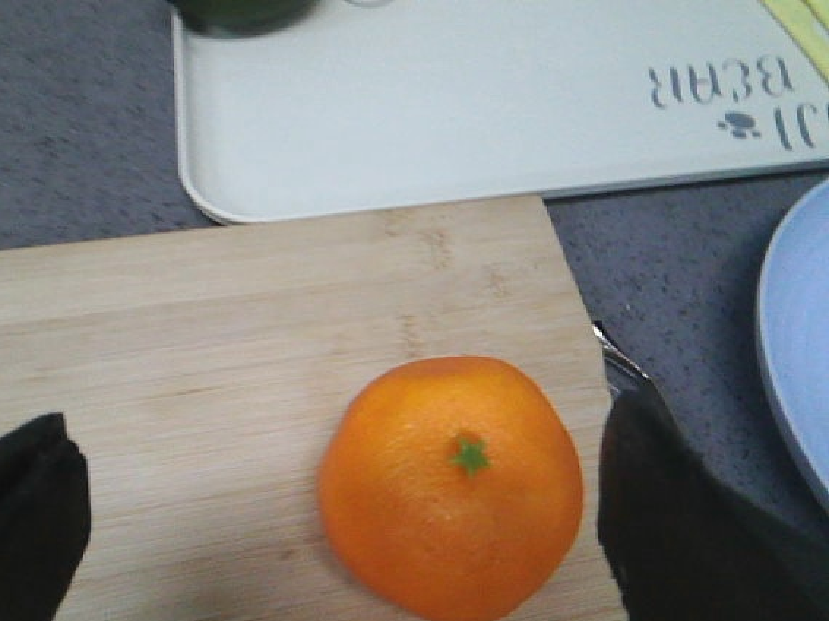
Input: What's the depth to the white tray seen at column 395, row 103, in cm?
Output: 35.1cm
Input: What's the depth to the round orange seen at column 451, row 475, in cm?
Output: 18.4cm
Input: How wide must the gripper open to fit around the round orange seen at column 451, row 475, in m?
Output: 0.069m
